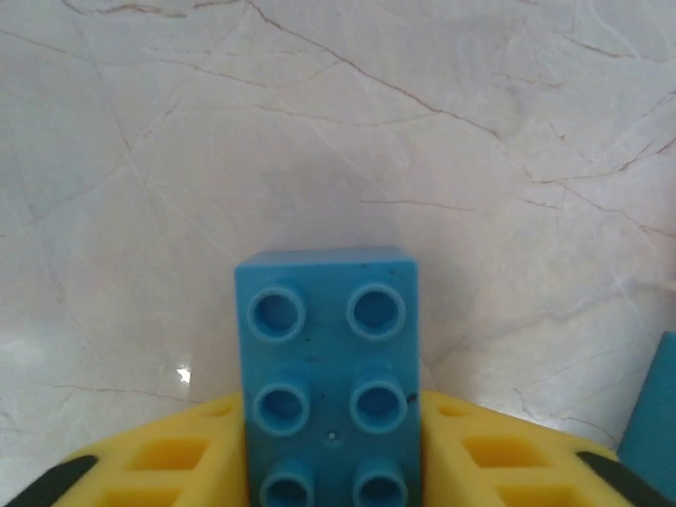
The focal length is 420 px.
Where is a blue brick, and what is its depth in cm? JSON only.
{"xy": [327, 319], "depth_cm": 7.1}
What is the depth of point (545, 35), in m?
0.08
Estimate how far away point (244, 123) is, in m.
0.09
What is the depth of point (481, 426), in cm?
7.1
